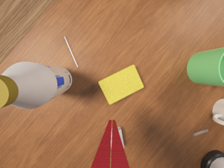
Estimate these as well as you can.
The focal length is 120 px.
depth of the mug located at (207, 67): 264 mm
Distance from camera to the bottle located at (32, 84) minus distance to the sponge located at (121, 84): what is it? -144 mm
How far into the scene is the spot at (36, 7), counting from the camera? 1065 mm
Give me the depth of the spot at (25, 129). 282 mm
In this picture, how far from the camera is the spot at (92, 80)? 293 mm
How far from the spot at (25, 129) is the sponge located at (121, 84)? 253 mm
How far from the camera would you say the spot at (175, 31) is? 310 mm
